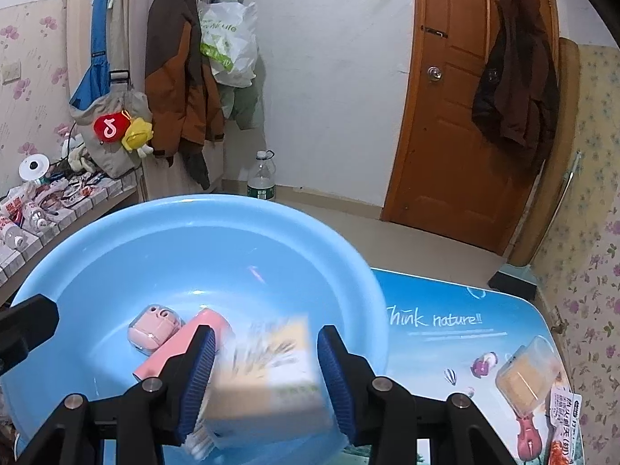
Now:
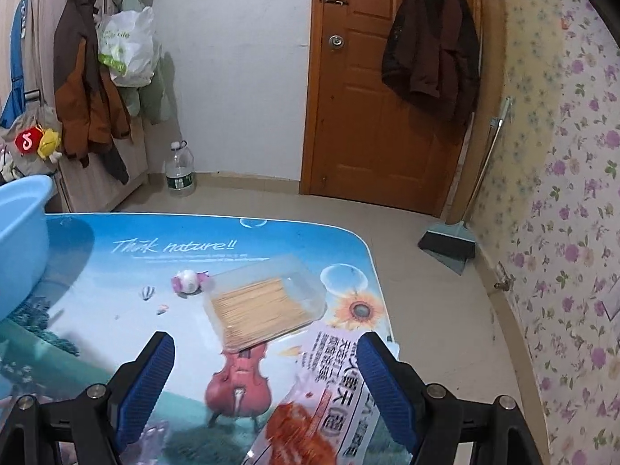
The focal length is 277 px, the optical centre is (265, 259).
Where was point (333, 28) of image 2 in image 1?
[432, 59]
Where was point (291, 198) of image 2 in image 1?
[372, 223]
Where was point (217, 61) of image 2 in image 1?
[313, 73]
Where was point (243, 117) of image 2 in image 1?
[334, 136]
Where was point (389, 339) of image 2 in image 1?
[570, 391]
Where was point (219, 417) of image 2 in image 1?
[526, 463]
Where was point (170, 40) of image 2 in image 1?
[263, 43]
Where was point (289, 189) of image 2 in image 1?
[371, 213]
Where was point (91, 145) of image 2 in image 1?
[182, 144]
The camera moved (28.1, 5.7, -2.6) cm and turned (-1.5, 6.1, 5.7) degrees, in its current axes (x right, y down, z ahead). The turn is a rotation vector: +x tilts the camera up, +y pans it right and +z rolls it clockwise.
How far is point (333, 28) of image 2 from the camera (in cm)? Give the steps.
Match in image 1: (432, 59)
Lens distortion: too large to triangulate
Depth ~ 96.1 cm
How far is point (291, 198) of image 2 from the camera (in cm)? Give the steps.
Match in image 1: (372, 223)
Lens distortion: too large to triangulate
Depth ~ 156.3 cm
